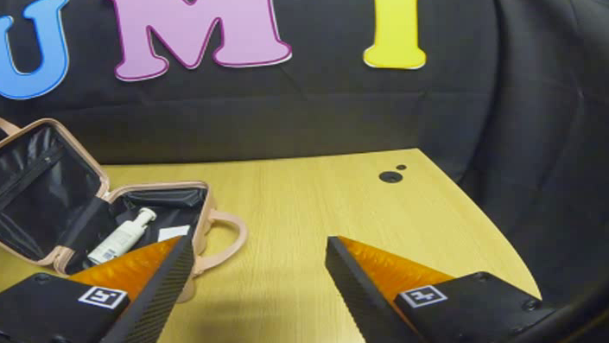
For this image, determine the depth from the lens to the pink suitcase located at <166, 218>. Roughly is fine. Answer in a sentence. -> The depth of the pink suitcase located at <166, 218> is 0.47 m.
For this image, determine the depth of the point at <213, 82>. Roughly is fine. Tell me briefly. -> The depth of the point at <213, 82> is 0.50 m.
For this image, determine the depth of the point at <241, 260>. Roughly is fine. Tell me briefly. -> The depth of the point at <241, 260> is 0.42 m.
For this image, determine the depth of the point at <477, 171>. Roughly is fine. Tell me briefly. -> The depth of the point at <477, 171> is 0.78 m.
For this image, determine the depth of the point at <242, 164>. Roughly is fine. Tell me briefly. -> The depth of the point at <242, 164> is 0.68 m.
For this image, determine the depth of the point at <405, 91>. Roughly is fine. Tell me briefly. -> The depth of the point at <405, 91> is 0.60 m.
